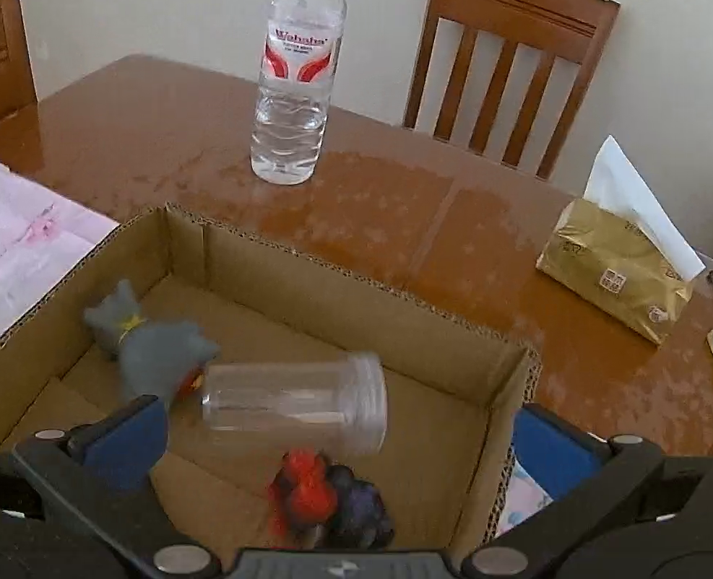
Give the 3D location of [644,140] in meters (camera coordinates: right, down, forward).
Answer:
(0.648, -0.330, 1.049)

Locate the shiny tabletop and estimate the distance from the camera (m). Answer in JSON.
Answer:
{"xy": [187, 130], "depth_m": 0.520}

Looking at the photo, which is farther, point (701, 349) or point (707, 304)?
point (707, 304)

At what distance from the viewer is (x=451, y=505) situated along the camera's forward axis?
27.5 centimetres

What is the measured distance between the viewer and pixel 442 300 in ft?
1.340

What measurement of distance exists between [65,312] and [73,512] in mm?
245

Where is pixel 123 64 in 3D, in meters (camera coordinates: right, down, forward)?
(-0.308, -0.297, 0.619)

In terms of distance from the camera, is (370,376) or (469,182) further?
(469,182)

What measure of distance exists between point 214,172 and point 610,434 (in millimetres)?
397

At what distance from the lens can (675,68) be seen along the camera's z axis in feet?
3.026

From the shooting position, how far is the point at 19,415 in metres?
0.258

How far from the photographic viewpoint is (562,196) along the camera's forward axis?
1.794ft

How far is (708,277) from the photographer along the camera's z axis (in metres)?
0.494

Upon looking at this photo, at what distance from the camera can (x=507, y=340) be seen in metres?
0.290

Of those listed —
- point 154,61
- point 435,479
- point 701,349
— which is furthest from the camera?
point 154,61

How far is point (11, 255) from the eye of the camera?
1.172 feet

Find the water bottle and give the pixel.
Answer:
[297,66]

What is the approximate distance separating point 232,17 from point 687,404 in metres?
1.306

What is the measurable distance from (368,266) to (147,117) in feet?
1.007
